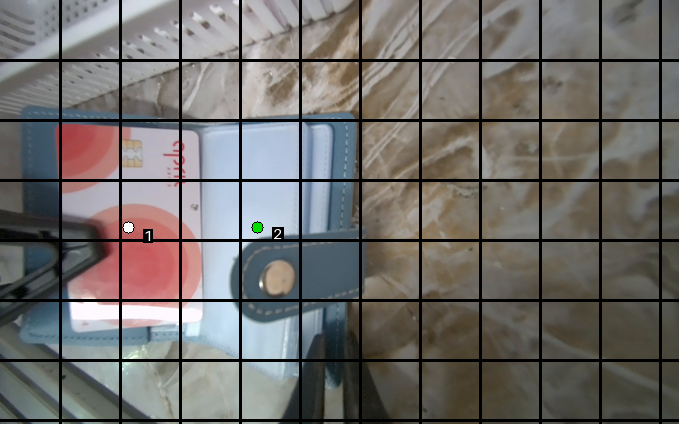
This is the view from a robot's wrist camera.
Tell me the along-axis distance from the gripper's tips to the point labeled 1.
2.9 centimeters in the pointing direction.

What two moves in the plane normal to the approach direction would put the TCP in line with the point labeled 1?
8.9 centimeters to the left and 3.4 centimeters up should do it.

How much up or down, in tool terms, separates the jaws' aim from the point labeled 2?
It's 3.9 centimeters up.

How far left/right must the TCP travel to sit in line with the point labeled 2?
3.0 centimeters to the left, roughly.

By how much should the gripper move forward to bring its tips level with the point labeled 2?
Approx. 2.1 centimeters.

